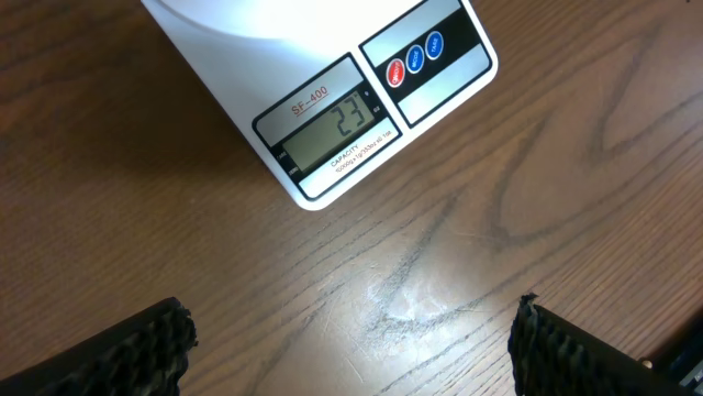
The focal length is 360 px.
How far are the fingers' ends from the scale at <335, 76>? 0.14m
